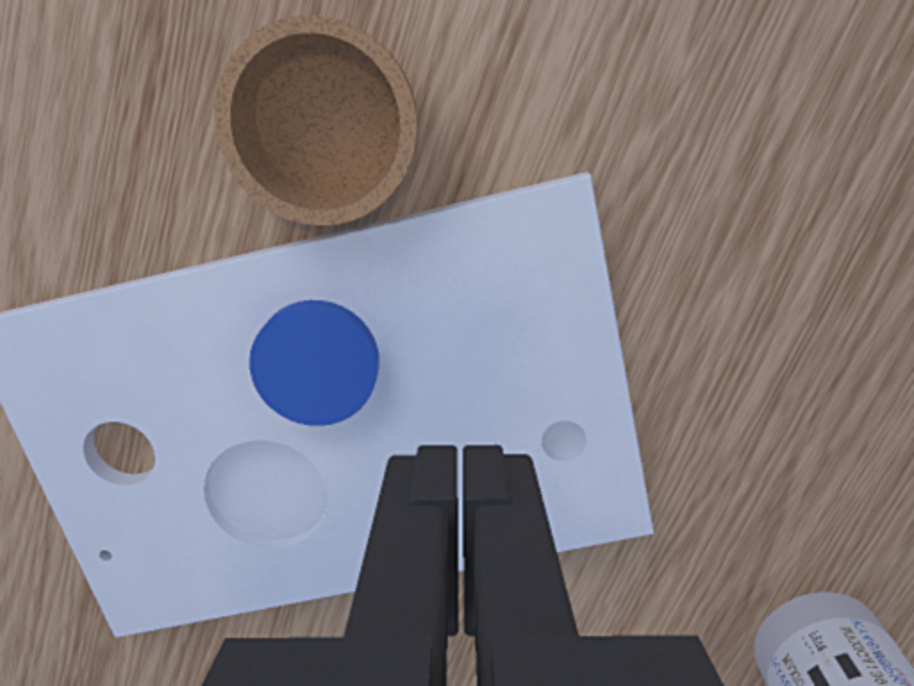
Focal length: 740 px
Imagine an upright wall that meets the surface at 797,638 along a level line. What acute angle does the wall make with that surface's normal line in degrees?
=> approx. 89°
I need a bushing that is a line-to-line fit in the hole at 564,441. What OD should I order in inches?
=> approx. 0.6 inches
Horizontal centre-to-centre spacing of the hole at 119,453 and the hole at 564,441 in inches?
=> approx. 6.3 inches
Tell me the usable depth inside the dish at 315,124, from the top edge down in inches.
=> approx. 0.9 inches
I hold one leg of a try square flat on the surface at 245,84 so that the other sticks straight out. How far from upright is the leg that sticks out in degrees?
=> approx. 87°
